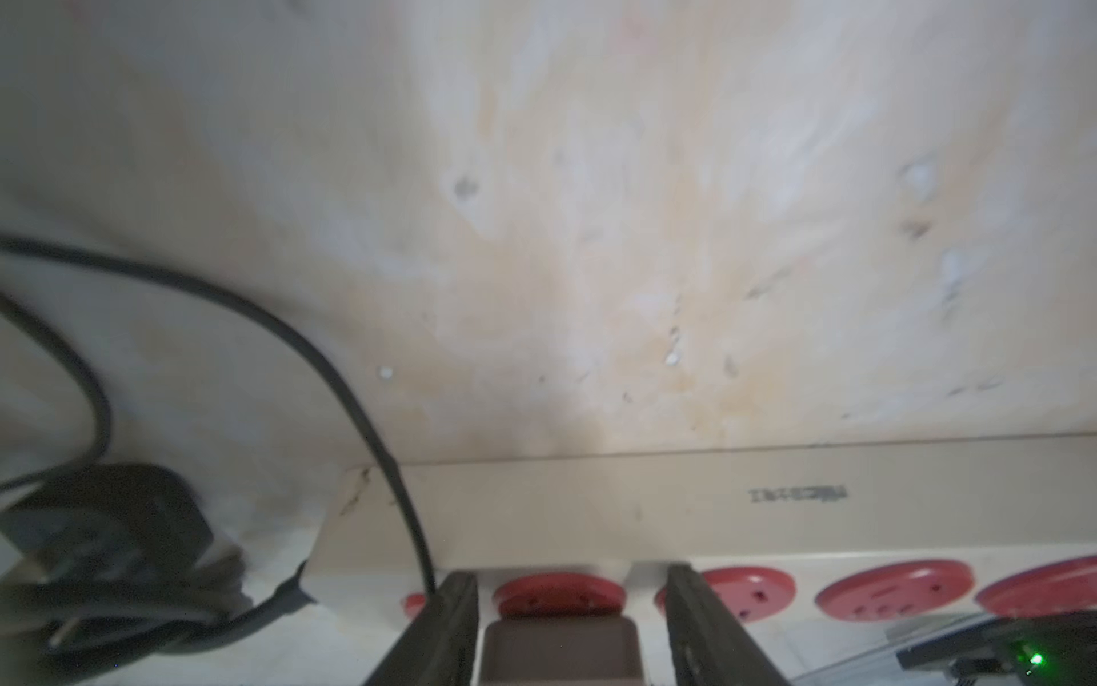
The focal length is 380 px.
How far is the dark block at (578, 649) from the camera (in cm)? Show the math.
Physical size ≈ 3.9 cm
Endpoints: (482, 649), (640, 649)
Size in the image = 640 - 482 = 158 px
Distance = focal length · physical size / size in the image = 380 · 3.9 / 158 = 9.4 cm
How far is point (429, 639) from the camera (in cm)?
7.1
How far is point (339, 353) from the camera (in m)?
0.081
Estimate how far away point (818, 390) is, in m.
0.093
